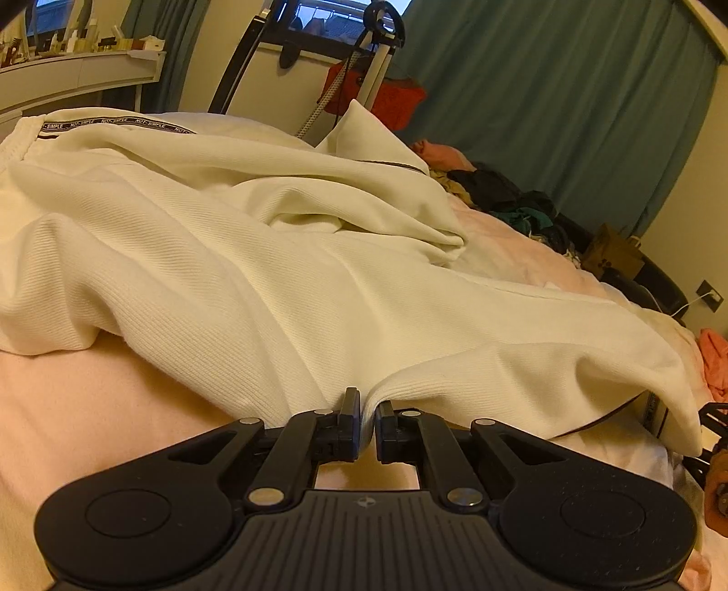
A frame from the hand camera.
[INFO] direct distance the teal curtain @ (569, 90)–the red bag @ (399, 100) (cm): 92.6
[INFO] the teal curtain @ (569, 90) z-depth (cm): 112.5
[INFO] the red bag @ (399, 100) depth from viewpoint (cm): 97.1
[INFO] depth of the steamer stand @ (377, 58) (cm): 80.1
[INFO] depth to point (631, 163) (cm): 123.6
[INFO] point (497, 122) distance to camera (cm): 128.7
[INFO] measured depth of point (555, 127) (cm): 124.6
